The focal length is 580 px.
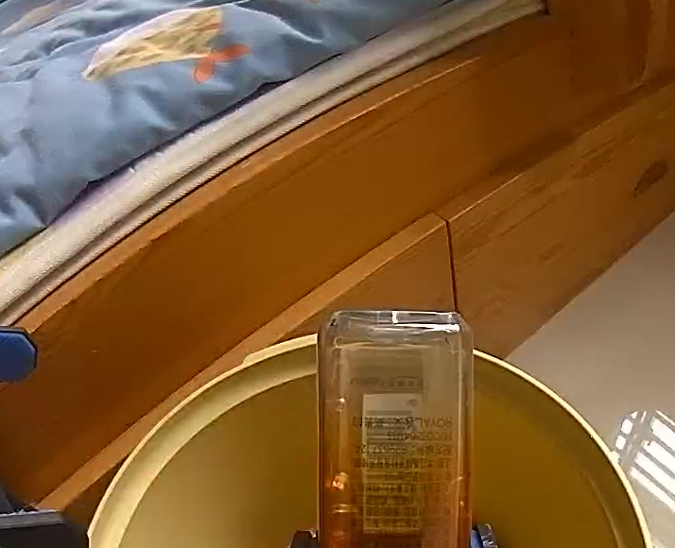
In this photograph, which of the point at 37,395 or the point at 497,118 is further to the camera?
the point at 497,118

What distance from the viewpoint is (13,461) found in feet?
1.01

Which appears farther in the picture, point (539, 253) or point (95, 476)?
point (539, 253)

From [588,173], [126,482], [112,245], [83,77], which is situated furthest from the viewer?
[588,173]

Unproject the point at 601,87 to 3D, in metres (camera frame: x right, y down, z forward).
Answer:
(0.214, -0.168, 0.438)

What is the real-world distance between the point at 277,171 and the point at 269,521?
0.796 feet

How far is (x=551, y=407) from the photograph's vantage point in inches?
10.28

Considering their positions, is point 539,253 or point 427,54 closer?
point 427,54

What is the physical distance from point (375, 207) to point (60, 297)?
0.21 m

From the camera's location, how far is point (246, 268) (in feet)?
1.19

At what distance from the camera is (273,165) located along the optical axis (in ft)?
1.12

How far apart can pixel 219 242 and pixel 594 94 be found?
0.37m

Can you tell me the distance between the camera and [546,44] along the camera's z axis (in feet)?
1.39

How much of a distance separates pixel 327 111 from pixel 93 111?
0.15m

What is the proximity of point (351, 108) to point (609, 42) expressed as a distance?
22.1 cm

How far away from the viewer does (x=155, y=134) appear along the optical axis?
325 mm

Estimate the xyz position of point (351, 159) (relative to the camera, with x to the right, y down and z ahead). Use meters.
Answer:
(0.008, -0.075, 0.373)

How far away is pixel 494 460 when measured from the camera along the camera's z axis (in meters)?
0.32

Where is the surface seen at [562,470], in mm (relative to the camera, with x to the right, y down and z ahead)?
(112, 95, 261)

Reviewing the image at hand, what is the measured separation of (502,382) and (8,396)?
0.28m

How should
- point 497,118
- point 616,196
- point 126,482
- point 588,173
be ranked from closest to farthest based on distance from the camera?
point 126,482 → point 497,118 → point 588,173 → point 616,196

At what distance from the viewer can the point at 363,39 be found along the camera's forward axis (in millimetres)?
364

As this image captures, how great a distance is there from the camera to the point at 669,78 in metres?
0.54
